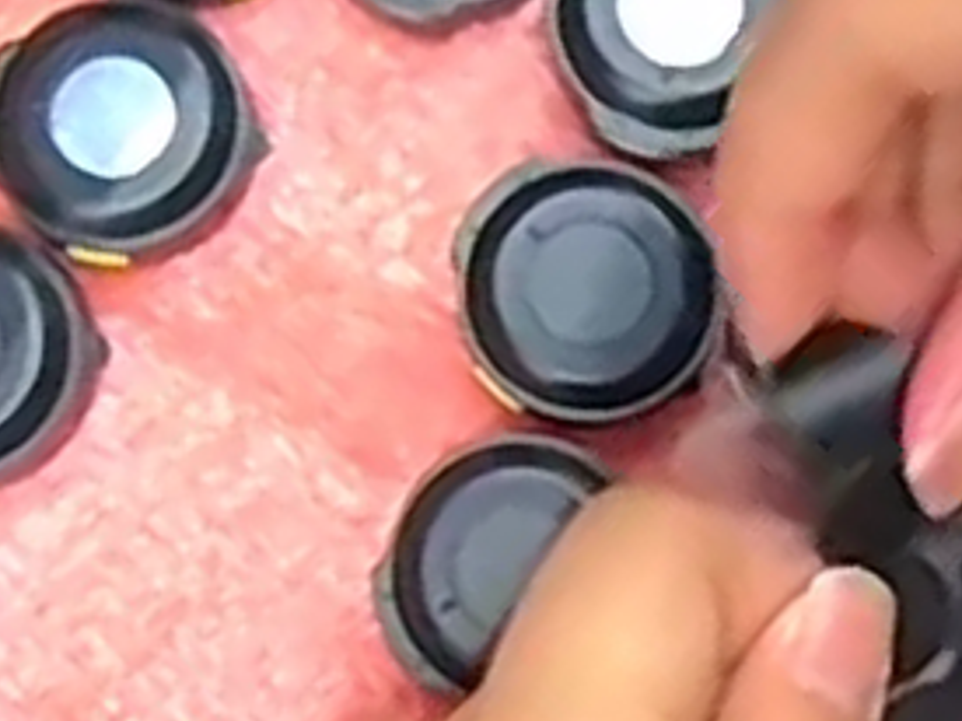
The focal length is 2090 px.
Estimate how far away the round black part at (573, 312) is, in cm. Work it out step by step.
Opposite edges: (590, 163), (590, 429)
True size ≈ 3.0 cm
Size in the image = 429 − 163 = 266 px
Distance = focal length × true size / size in the image = 2090 × 3.0 / 266 = 23.6 cm
